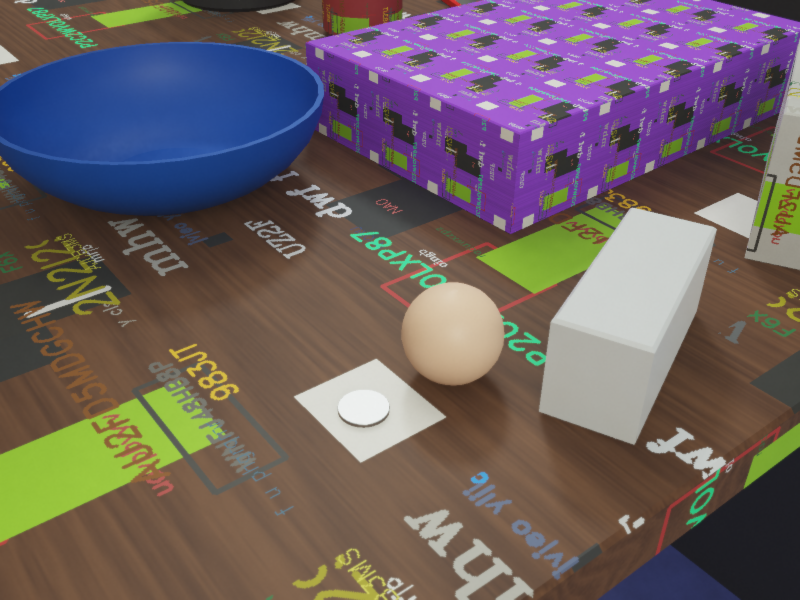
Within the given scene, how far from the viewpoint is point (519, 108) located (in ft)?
1.426

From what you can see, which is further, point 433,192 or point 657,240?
point 433,192

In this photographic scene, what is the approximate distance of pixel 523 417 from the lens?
0.326 meters

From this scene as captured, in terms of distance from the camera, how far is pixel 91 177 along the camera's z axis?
393 mm

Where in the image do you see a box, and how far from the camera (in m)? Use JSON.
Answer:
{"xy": [548, 94], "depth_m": 0.451}

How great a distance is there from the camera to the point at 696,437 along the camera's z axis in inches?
12.51

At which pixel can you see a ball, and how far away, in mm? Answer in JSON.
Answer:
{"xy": [452, 333], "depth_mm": 316}

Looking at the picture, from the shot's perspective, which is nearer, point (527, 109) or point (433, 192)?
point (527, 109)

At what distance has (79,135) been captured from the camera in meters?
0.502

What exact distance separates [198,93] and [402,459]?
1.048ft

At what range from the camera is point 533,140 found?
41.8 centimetres

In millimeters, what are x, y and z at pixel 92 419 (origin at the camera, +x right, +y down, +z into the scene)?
(-115, 45, 323)

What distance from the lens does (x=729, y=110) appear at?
0.532 meters

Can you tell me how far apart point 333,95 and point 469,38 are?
91 millimetres

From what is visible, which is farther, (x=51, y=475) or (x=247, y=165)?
(x=247, y=165)

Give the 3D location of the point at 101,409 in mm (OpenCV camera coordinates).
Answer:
(-113, 41, 327)

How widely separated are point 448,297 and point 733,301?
0.494ft

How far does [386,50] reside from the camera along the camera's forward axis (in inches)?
19.98

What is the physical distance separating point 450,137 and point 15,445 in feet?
0.835
